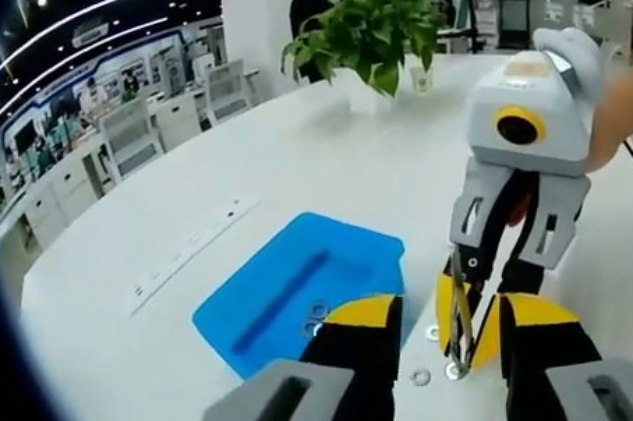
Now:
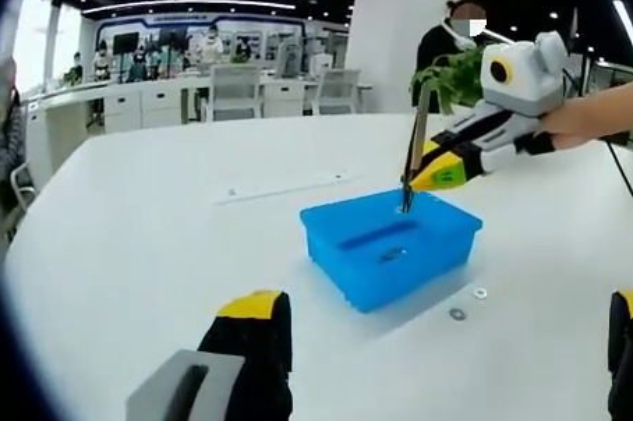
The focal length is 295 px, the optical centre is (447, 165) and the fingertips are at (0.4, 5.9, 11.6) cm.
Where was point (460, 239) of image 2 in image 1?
[386, 271]
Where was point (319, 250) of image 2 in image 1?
[225, 356]
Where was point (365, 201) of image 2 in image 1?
[261, 258]
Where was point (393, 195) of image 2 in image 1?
[292, 230]
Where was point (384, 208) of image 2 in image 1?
[280, 258]
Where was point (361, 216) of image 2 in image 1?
[261, 283]
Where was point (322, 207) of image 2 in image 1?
[214, 295]
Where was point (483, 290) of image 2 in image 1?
[435, 327]
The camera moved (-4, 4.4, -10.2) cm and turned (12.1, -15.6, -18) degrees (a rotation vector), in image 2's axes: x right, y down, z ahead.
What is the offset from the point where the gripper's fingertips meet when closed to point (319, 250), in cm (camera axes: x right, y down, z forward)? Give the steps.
In image 1: (225, 356)
Lens distortion: too large to triangulate
Depth ≈ 25.1 cm
Right of the camera ≈ -12.1 cm
Down from the camera ≈ 8.0 cm
From the fingertips = (right, down, depth) − fingertips = (-12.1, 8.0, 25.1) − (0.4, 5.9, 11.6) = (-12.5, 2.1, 13.5) cm
If I closed now, would that point be between the fingertips? no
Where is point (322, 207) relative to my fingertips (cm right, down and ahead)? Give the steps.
In image 1: (214, 295)
Lens distortion: too large to triangulate
Depth ≈ 29.3 cm
Right of the camera ≈ -13.4 cm
Down from the camera ≈ 4.5 cm
From the fingertips = (right, down, depth) − fingertips = (-13.4, 4.5, 29.3) − (0.4, 5.9, 11.6) = (-13.8, -1.4, 17.7) cm
If I closed now, would that point be between the fingertips? no
